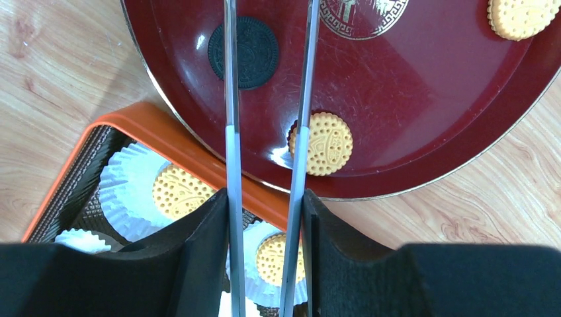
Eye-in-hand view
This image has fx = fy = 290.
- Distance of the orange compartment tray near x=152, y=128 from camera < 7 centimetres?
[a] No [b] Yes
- [a]
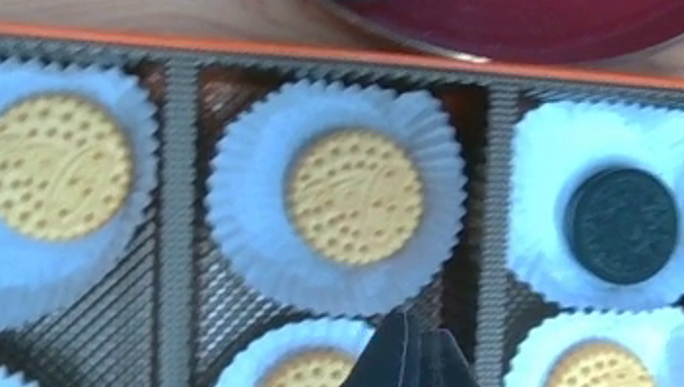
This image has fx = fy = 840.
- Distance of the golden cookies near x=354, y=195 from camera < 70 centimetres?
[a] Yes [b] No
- [a]
